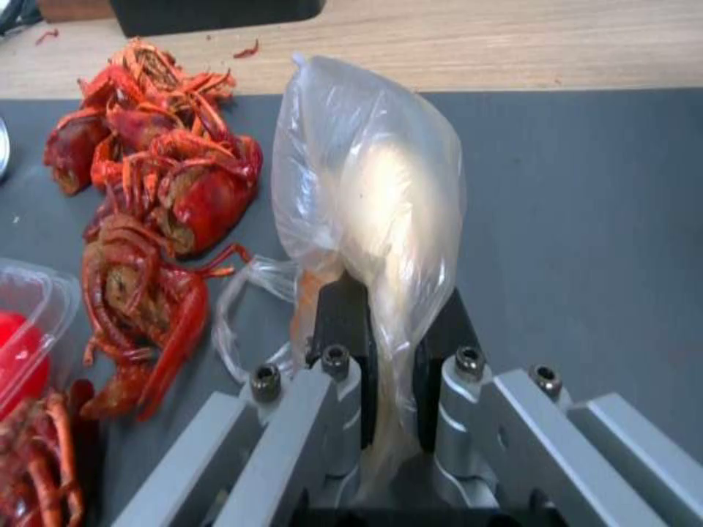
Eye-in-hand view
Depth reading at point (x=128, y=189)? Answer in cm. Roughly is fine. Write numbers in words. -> Seventeen centimetres.
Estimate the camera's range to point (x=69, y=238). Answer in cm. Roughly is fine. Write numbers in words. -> Nineteen centimetres.
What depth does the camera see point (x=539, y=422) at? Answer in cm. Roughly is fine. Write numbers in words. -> Seven centimetres.
